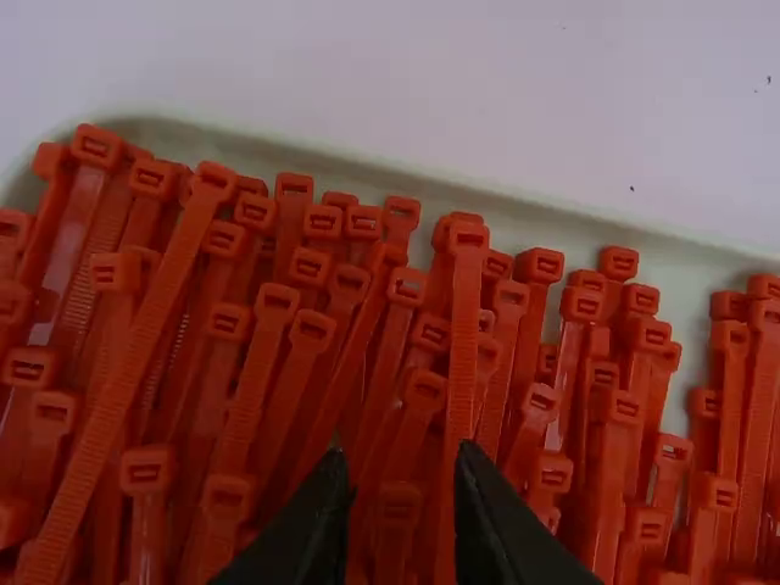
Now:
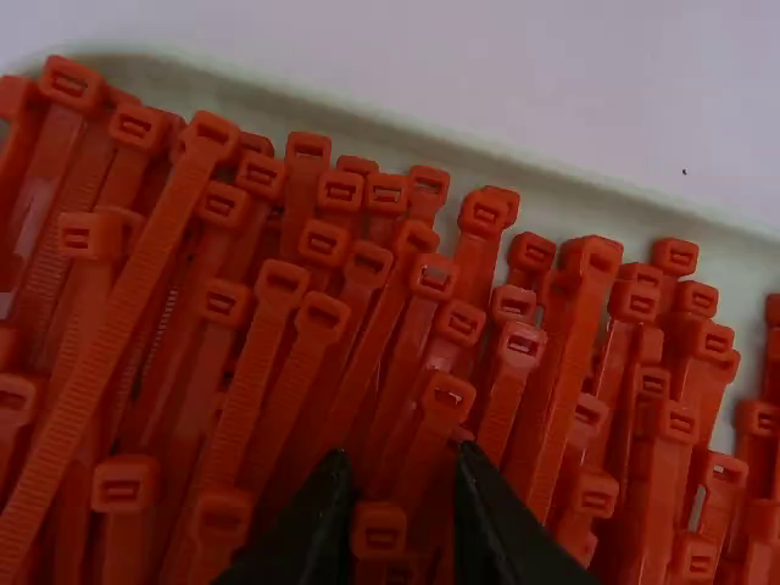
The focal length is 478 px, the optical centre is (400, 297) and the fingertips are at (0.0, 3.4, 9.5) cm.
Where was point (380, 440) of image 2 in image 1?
[368, 435]
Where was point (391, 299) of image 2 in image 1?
[370, 311]
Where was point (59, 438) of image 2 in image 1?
[94, 445]
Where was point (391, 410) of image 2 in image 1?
[377, 409]
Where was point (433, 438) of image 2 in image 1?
[415, 427]
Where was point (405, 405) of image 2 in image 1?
[389, 401]
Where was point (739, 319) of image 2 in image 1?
[685, 316]
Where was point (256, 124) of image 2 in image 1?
[253, 169]
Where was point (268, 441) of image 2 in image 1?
[270, 439]
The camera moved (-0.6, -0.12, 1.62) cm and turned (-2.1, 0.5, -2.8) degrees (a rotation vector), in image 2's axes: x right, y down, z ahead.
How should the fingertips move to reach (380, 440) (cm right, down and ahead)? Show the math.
Match in image 1: (368, 435)
Lens distortion: small
Corrected for the turn = (368, 435) rotated by (2.1, -0.5, 2.8) degrees = (358, 414)
Disparity in y = 414 - 440 = -26 px
Pixels from centre = 414 - 297 = 117 px
Depth = (focal length * move down - pixels from centre * move ahead) / disparity = (478 * (-0.12) - 117 * 1.62) / (-26) = (-57.36 - 189.54) / (-26) = -246.9 / (-26) = 9.5 cm
Right of the camera = (x - centre x) * depth / focal length = (380 - 400) * 9.5 / 478 = -0.4 cm
Down from the camera = (y - centre y) * depth / focal length = (440 - 297) * 9.5 / 478 = 2.8 cm
Offset = (right, down, depth) - fingertips = (-0.4, 2.8, 9.5) - (0.0, 3.4, 9.5) = (-0.4, -0.6, 0.0) cm
Is that point where the fingertips would close? yes
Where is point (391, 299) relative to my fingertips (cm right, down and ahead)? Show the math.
Match in image 1: (370, 311)
Lens distortion: small
Corrected for the turn = (370, 311) rotated by (2.1, -0.5, 2.8) degrees = (366, 292)
Disparity in x = 366 - 391 = -25 px
Pixels from centre = 366 - 400 = -34 px
Depth = (focal length * move right - pixels from centre * move ahead) / disparity = (478 * (-0.6) - (-34) * 1.62) / (-25) = (-286.8 - (-55.08)) / (-25) = -231.72 / (-25) = 9.3 cm
Right of the camera = (x - centre x) * depth / focal length = (391 - 400) * 9.3 / 478 = -0.2 cm
Down from the camera = (y - centre y) * depth / focal length = (299 - 297) * 9.3 / 478 = 0.0 cm
Offset = (right, down, depth) - fingertips = (-0.2, 0.0, 9.3) - (0.0, 3.4, 9.5) = (-0.2, -3.4, -0.2) cm
Is that point where the fingertips would close? no
